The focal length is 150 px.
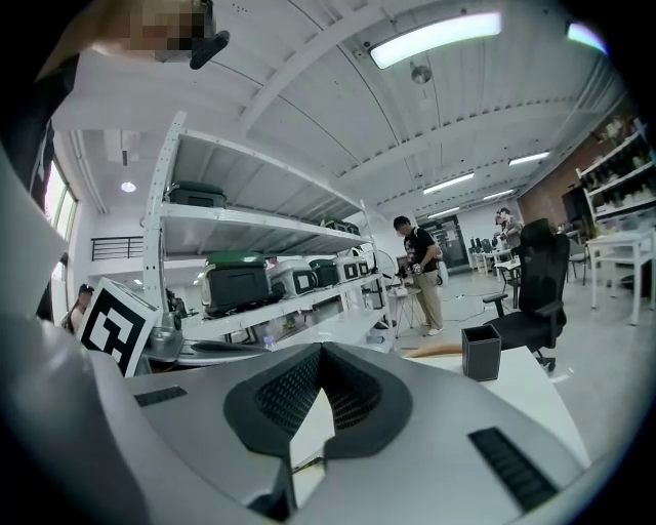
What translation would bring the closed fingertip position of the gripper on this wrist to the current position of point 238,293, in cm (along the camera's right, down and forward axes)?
(-34.4, 6.4, 47.3)

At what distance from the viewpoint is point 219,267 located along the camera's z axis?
54.7 centimetres

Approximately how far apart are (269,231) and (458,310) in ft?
10.202

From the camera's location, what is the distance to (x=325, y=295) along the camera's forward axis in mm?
904

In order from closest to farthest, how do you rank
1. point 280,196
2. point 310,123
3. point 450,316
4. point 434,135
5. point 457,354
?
point 457,354 → point 280,196 → point 310,123 → point 434,135 → point 450,316

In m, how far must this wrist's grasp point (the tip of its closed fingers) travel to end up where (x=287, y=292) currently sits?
0.804

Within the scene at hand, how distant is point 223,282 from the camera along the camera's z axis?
1.796 ft

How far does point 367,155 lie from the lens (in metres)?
2.111

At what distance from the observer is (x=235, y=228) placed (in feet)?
2.283

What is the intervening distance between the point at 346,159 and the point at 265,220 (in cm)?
216.5

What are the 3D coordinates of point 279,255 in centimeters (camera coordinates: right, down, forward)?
(-41.8, -8.6, 140.0)

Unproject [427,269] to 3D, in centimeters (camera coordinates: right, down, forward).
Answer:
(137.3, 5.3, 183.4)

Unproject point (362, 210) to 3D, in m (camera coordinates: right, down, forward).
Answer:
(0.461, -0.664, 1.799)

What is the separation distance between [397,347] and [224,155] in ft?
8.098

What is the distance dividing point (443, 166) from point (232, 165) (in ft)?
12.407

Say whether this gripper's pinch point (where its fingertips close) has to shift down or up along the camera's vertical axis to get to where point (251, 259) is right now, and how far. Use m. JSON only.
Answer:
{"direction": "up", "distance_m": 0.077}

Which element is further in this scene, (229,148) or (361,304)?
(361,304)

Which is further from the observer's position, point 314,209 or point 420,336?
point 420,336

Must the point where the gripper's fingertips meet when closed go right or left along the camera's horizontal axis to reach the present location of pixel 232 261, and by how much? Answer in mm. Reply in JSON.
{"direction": "left", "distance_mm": 378}

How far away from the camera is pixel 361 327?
128.8 centimetres

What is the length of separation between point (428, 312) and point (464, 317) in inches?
27.99

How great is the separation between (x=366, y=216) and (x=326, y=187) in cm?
82.2

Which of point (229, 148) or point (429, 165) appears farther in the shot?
point (429, 165)

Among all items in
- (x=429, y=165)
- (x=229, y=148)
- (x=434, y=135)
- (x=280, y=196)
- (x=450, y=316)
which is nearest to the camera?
(x=229, y=148)

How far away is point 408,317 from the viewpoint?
259.6 centimetres

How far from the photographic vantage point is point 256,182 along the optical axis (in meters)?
0.930

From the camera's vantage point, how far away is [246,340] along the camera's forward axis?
2.319 metres
